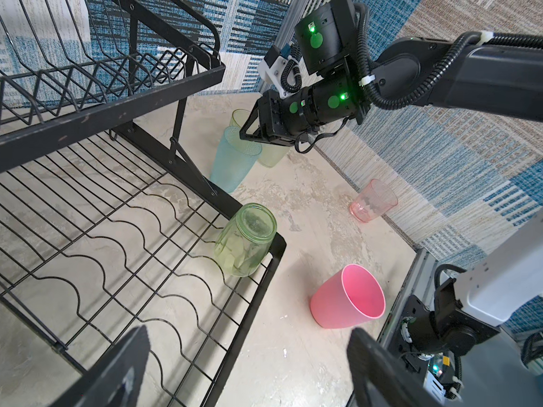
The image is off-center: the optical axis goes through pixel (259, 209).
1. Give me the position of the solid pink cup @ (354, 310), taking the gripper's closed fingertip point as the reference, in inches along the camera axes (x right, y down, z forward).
6.1, 3.6, 9.8
